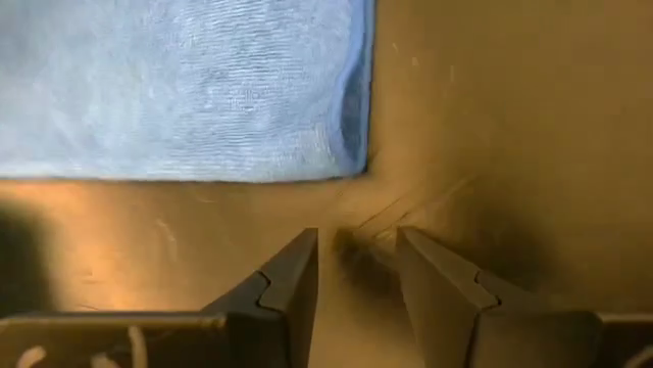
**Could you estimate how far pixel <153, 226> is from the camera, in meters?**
About 0.146 meters from the camera.

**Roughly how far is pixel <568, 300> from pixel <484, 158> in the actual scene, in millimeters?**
Just about 46 millimeters.

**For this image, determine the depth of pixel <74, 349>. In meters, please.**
About 0.036 meters.

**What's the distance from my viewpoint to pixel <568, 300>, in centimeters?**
Maybe 9.2 centimeters.

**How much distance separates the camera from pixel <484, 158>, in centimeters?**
The depth is 10.2 centimeters.

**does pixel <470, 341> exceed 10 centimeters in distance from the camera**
no

